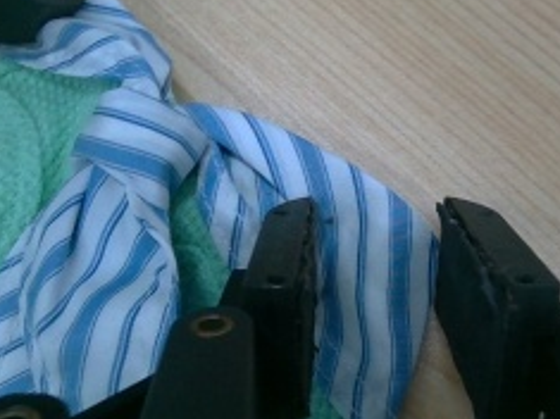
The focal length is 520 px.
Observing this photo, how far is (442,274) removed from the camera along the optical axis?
0.089m

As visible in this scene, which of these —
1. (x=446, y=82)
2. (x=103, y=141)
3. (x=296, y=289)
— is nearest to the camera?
(x=296, y=289)

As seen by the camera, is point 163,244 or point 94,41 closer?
point 163,244

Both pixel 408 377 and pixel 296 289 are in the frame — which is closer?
pixel 296 289

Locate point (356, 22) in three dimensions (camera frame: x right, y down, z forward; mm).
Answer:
(19, -46, 127)

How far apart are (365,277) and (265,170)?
0.090ft

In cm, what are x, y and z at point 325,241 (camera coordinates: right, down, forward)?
(0.8, 0.6, 9.1)

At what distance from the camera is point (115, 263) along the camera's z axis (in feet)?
0.306

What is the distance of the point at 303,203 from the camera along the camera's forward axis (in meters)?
0.091

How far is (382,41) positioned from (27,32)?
83mm

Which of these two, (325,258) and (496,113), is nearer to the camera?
(325,258)

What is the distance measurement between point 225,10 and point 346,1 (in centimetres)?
3.1

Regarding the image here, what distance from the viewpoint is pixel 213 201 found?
0.098m

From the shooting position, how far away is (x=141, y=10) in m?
0.139

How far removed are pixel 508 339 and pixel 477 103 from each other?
0.216 ft

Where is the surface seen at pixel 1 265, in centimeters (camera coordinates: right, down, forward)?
(-6.0, 1.2, 11.8)

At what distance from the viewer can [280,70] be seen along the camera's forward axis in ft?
0.417

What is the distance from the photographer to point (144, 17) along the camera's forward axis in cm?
13.8

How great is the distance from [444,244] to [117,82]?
7.9 cm

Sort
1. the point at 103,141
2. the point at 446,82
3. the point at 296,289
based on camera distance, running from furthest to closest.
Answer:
1. the point at 446,82
2. the point at 103,141
3. the point at 296,289

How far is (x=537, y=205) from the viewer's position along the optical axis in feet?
0.351

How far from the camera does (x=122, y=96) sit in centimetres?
10.0

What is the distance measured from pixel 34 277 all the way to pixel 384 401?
7.2 cm
